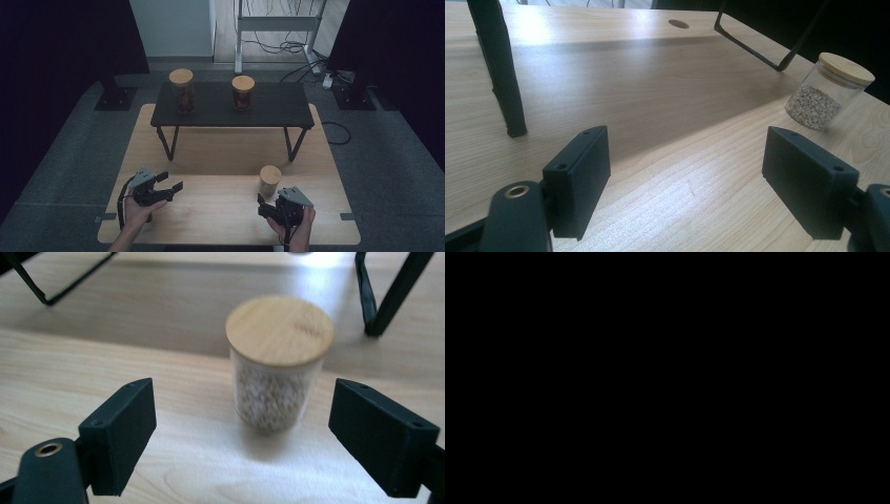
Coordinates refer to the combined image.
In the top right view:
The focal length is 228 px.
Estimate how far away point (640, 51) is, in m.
0.369
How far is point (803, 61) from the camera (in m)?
0.527
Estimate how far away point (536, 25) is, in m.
0.356
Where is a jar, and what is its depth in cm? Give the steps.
Location: (831, 91)
Edges: (805, 77), (847, 106)
Apparent size = sqrt((847 - 805)**2 + (106 - 77)**2) = 51 px
Real size ~ 6.3 cm
Distance from the camera = focal length * real size / apparent size = 228 * 6.3 / 51 = 28.2 cm
